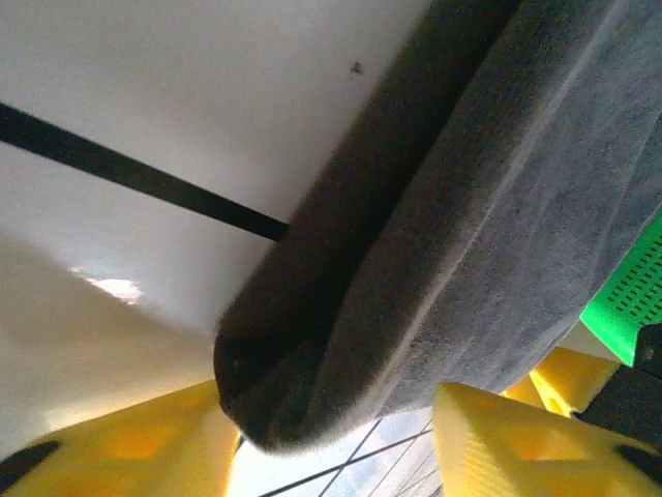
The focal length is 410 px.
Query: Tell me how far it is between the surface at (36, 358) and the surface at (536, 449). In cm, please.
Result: It comes to 8.3 cm.
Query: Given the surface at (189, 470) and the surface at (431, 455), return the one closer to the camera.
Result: Looks like the surface at (189, 470).
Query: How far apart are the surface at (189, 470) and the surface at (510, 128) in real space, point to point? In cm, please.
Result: 7.9 cm
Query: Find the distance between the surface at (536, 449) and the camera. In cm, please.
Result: Roughly 7.2 cm from the viewpoint.
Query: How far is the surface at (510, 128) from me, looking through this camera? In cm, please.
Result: Close to 7.2 cm.
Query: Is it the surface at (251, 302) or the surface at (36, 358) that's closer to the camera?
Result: Should be the surface at (36, 358).
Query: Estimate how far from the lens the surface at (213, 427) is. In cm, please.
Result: 7.6 cm, roughly.
